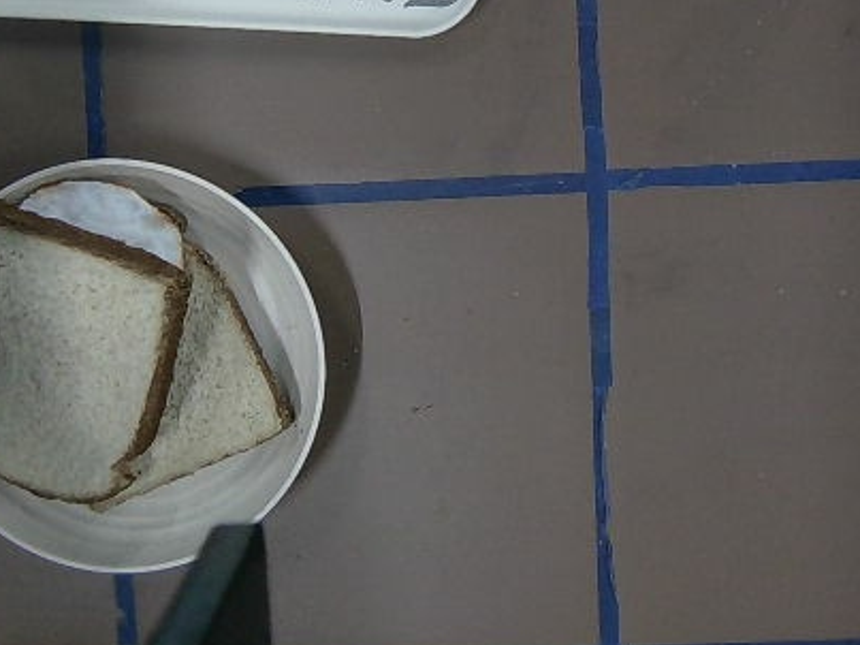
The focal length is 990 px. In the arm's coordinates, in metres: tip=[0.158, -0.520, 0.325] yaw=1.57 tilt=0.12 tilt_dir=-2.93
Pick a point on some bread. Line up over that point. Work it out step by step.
Bread: at (69, 315)
Where the gripper would land: (534, 305)
Gap right in the picture ~ -0.213 m
Gap up in the picture ~ 0.004 m
Picture right, in the arm's axes = (cos(yaw), sin(yaw)) = (cos(1.57), sin(1.57)) = (0.001, 1.000)
Picture up, in the arm's axes = (-sin(yaw), cos(yaw)) = (-1.000, 0.001)
Move = gap right * picture right + gap up * picture up = -0.213 * (0.001, 1.000) + 0.004 * (-1.000, 0.001) = (-0.004, -0.213) m
Goal = tip + move = (0.158, -0.520) + (-0.004, -0.213) = (0.154, -0.733) m
Length of the move = sqrt((-0.004)**2 + (-0.213)**2) = 0.213 m
Already lined up (within 0.02 m)? 0.213 >= 0.02, so no
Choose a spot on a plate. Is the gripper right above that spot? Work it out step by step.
Plate: at (154, 532)
Where the gripper would land: (534, 305)
Gap right in the picture ~ -0.189 m
Gap up in the picture ~ -0.107 m
Picture right, in the arm's axes = (cos(yaw), sin(yaw)) = (cos(1.57), sin(1.57)) = (0.001, 1.000)
Picture up, in the arm's axes = (-sin(yaw), cos(yaw)) = (-1.000, 0.001)
Move = gap right * picture right + gap up * picture up = -0.189 * (0.001, 1.000) + (-0.107) * (-1.000, 0.001) = (0.107, -0.189) m
Goal = tip + move = (0.158, -0.520) + (0.107, -0.189) = (0.265, -0.709) m
Length of the move = sqrt(0.107**2 + (-0.189)**2) = 0.217 m
Lined up (within 0.02 m)? 0.217 >= 0.02, so no
